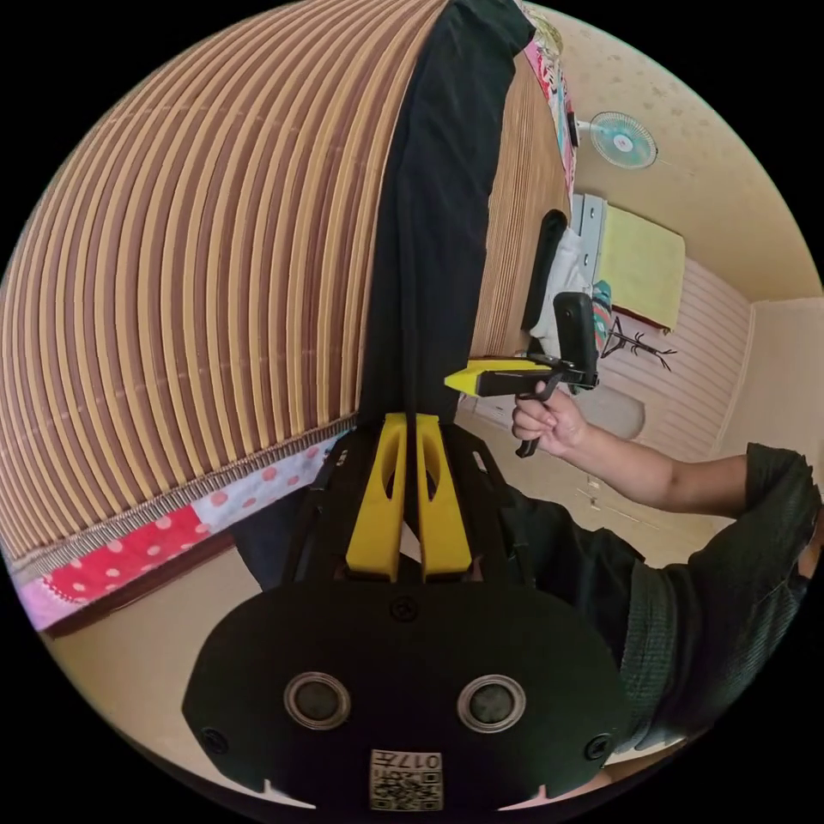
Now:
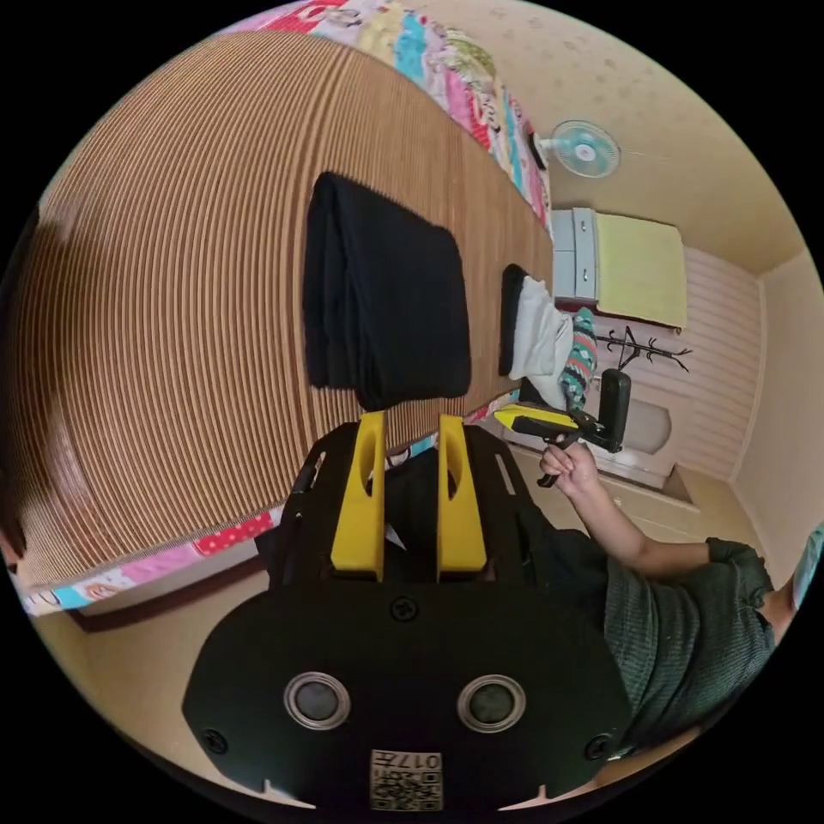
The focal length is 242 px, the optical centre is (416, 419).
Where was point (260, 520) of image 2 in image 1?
hidden
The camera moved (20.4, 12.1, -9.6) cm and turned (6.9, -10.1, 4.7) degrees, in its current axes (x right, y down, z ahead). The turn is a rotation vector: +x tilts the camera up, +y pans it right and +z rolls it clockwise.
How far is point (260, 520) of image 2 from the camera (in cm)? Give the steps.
Same point in image 1: hidden, so can't triangulate
Depth ≈ 26.7 cm
